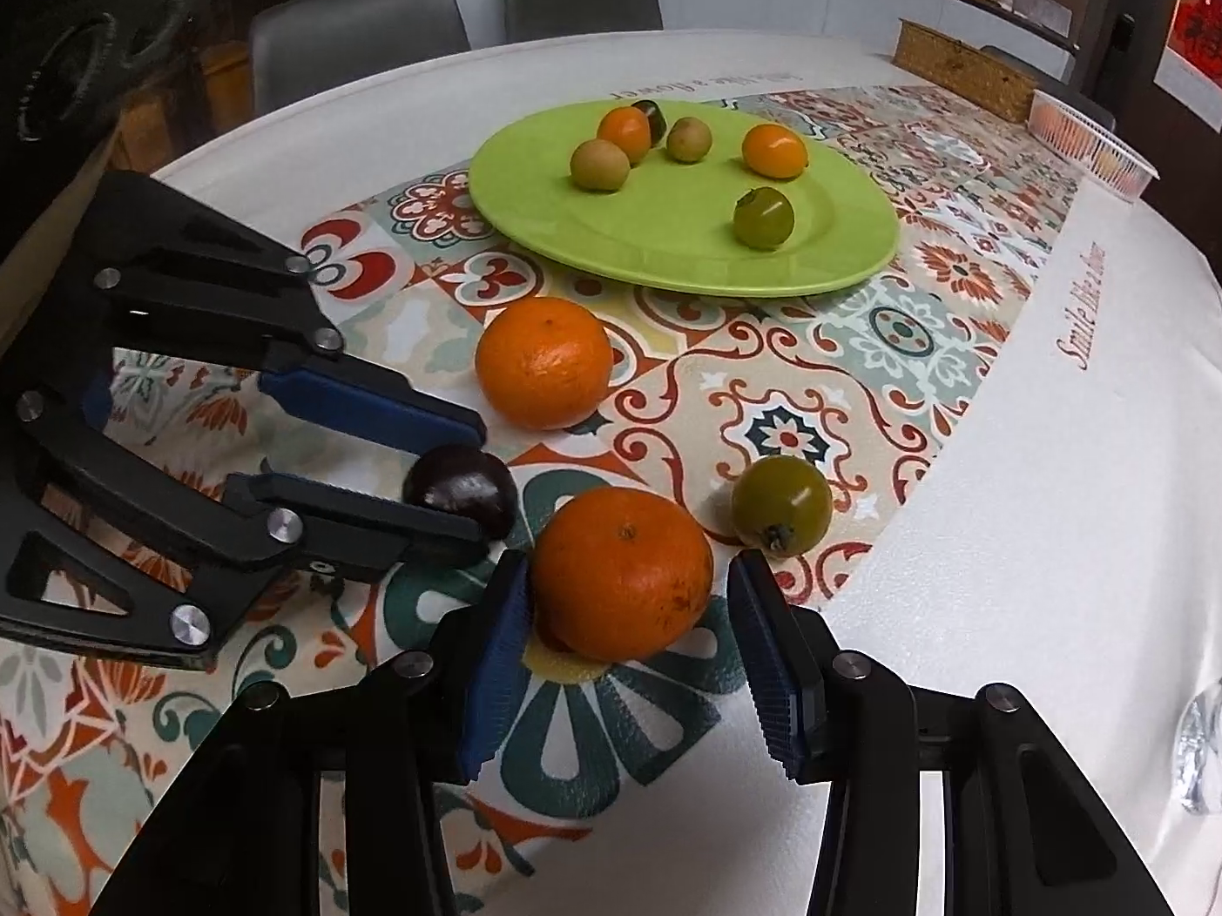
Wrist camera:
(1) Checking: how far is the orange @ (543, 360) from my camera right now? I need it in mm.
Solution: Estimated at 141 mm.
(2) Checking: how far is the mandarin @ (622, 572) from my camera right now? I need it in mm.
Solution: Estimated at 103 mm.
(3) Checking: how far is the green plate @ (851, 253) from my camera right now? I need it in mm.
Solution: Estimated at 211 mm.
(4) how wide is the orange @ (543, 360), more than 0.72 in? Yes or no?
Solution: Yes
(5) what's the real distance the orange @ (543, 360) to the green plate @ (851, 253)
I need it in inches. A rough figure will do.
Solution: About 6 in.
